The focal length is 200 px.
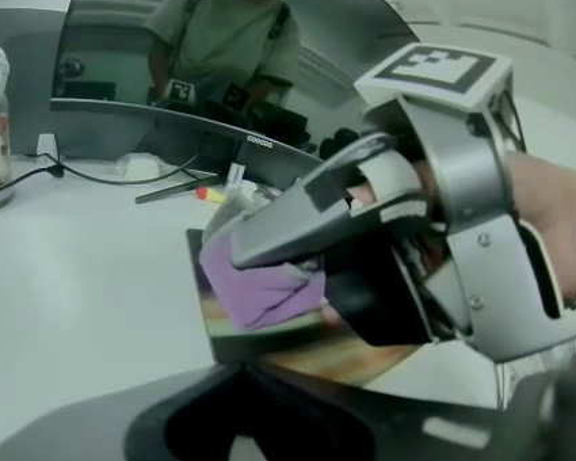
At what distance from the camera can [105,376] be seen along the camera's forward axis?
6.1 centimetres

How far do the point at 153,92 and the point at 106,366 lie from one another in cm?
31.2

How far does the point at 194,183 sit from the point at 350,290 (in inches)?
11.15

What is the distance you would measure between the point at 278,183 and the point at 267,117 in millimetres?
207

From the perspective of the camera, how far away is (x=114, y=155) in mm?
302

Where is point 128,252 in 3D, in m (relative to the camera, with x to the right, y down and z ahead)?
(-0.138, 0.016, 0.142)

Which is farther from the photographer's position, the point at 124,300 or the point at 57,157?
the point at 57,157

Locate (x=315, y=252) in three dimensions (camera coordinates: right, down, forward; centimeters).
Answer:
(1.5, 1.2, 11.5)

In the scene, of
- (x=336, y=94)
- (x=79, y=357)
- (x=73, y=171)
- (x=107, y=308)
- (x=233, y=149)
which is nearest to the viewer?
(x=79, y=357)

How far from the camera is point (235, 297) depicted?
0.13 meters

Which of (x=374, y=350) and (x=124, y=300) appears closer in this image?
(x=124, y=300)

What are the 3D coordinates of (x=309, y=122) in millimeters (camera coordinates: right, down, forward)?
(42, -187, 351)

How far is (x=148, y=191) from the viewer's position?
26.2 cm

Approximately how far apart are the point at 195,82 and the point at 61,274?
281 mm

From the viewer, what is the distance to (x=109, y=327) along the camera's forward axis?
0.274ft

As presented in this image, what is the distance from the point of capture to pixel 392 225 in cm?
10.0

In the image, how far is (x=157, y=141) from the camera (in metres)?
0.33

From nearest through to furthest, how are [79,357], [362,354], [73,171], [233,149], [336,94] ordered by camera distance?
[79,357] < [362,354] < [73,171] < [336,94] < [233,149]

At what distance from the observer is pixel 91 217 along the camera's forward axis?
0.518 feet

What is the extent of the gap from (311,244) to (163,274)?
12.0 centimetres

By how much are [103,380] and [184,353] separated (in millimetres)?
49

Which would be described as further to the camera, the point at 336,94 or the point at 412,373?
the point at 336,94

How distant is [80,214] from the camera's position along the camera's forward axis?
15.3 cm
